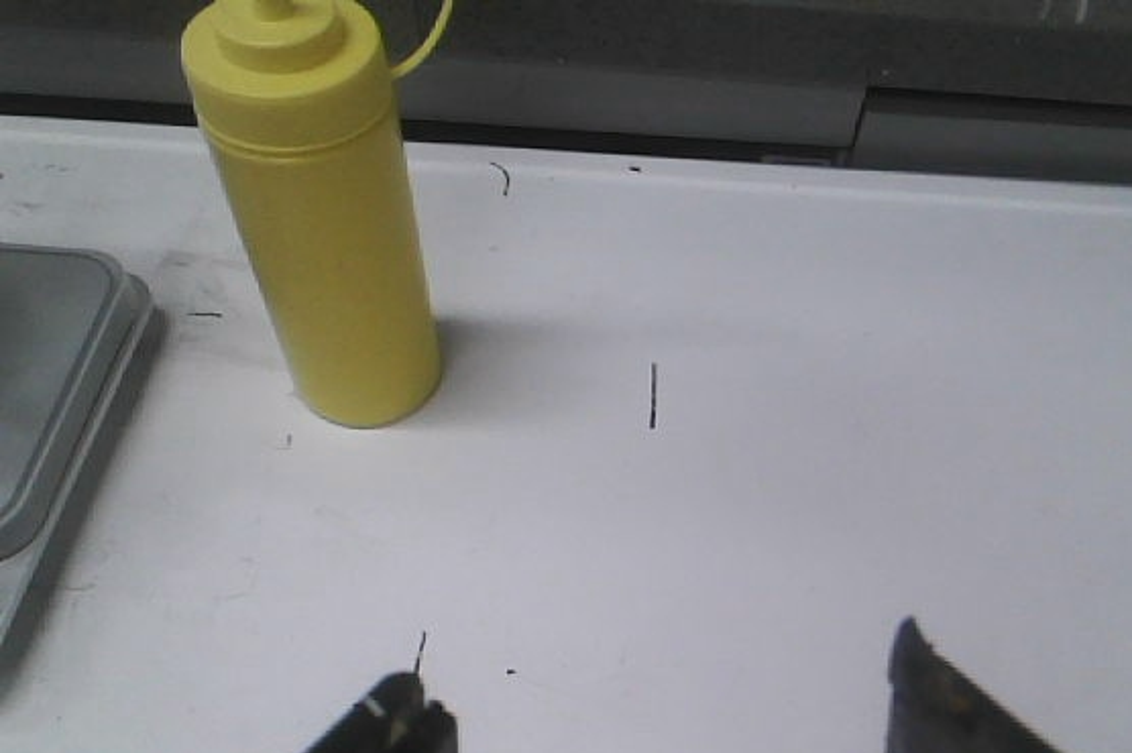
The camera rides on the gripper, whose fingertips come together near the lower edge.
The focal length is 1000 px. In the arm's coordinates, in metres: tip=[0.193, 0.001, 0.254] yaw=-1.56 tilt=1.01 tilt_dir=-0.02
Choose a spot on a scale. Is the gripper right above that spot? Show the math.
Scale: at (78, 320)
Going straight down, the gripper lands: below the image
Error right in the image: about -0.225 m
Error up in the image: about 0.251 m
Image right, in the arm's axes = (cos(yaw), sin(yaw)) = (cos(-1.56), sin(-1.56)) = (0.011, -1.000)
Image up, in the arm's axes = (-sin(yaw), cos(yaw)) = (1.000, 0.011)
Move = error right * image right + error up * image up = -0.225 * (0.011, -1.000) + 0.251 * (1.000, 0.011) = (0.249, 0.228) m
Goal = tip + move = (0.193, 0.001) + (0.249, 0.228) = (0.442, 0.229) m
Distance to move = sqrt(0.249^2 + 0.228^2) = 0.338 m
Lined up (within 0.02 m)? 0.338 >= 0.02, so no
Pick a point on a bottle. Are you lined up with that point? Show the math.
Bottle: at (288, 76)
Going straight down, the gripper lands: below the image
Error right in the image: about -0.107 m
Error up in the image: about 0.231 m
Image right, in the arm's axes = (cos(yaw), sin(yaw)) = (cos(-1.56), sin(-1.56)) = (0.011, -1.000)
Image up, in the arm's axes = (-sin(yaw), cos(yaw)) = (1.000, 0.011)
Move = error right * image right + error up * image up = -0.107 * (0.011, -1.000) + 0.231 * (1.000, 0.011) = (0.230, 0.110) m
Goal = tip + move = (0.193, 0.001) + (0.230, 0.110) = (0.423, 0.111) m
Distance to move = sqrt(0.230^2 + 0.110^2) = 0.255 m
Lined up (within 0.02 m)? 0.255 >= 0.02, so no
